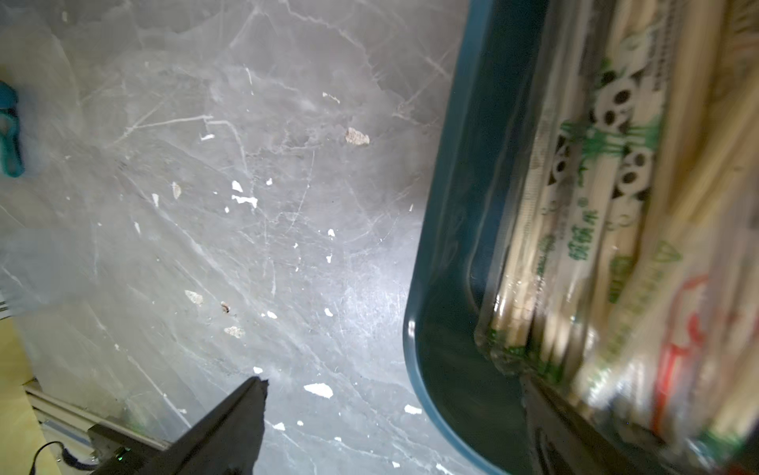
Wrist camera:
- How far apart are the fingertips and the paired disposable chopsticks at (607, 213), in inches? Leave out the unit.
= 3.9
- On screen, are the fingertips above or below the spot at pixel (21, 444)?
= above
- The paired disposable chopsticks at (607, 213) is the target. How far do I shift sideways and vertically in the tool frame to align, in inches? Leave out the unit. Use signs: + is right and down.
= 3.1, -2.1
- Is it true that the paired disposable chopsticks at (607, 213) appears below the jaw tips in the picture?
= no
